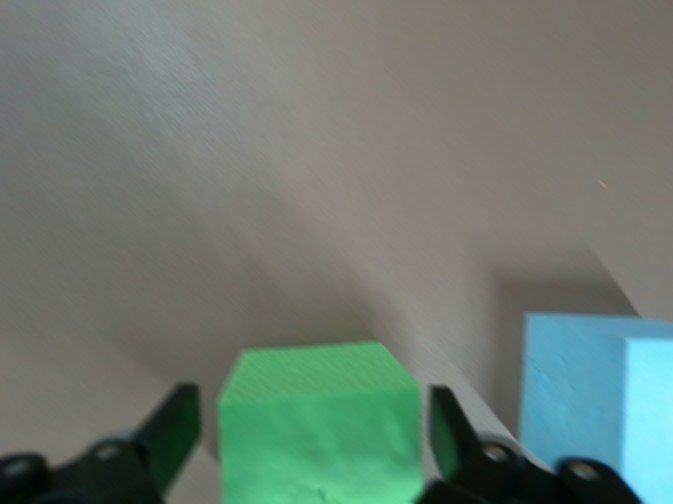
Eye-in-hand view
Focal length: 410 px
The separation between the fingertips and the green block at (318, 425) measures 5 cm.
